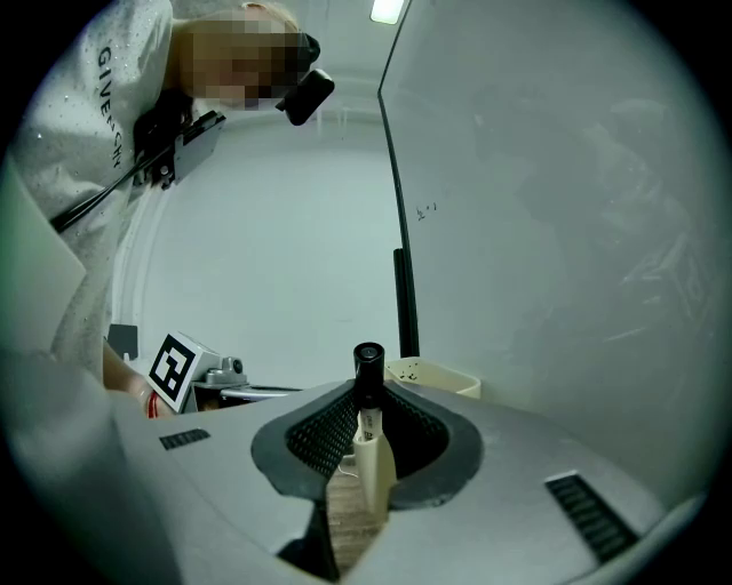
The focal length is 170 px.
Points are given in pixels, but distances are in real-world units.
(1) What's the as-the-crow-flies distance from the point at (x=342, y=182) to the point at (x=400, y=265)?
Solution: About 1.64 metres apart.
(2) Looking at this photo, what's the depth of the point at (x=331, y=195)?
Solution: 1.47 metres or so.
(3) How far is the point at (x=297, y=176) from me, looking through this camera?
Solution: The point at (x=297, y=176) sits about 1.44 metres away.
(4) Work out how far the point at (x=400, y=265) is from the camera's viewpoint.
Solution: About 0.28 metres.
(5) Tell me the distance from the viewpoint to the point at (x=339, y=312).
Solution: That's 1.31 metres.
